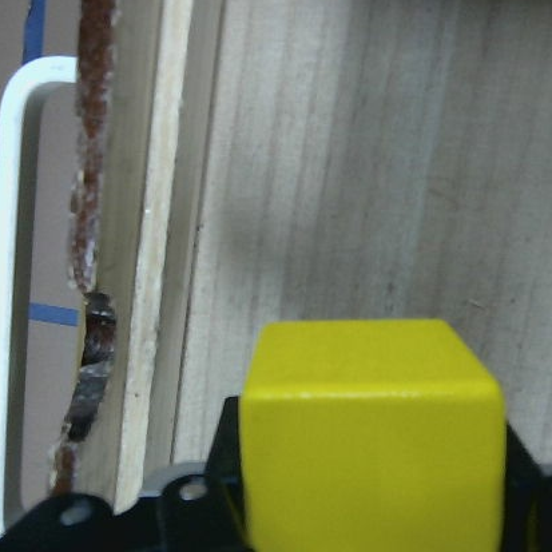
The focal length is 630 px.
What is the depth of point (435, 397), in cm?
11.7
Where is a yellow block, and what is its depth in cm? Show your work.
Position in the image: (373, 424)
Endpoints: (241, 436), (504, 436)
Span in the image = 504 - 241 = 263 px
Actual span ≈ 5.0 cm
Distance from the camera = focal length * actual span / span in the image = 630 * 5.0 / 263 = 12.0 cm
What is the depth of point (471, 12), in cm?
20.1
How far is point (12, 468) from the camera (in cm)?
20.8
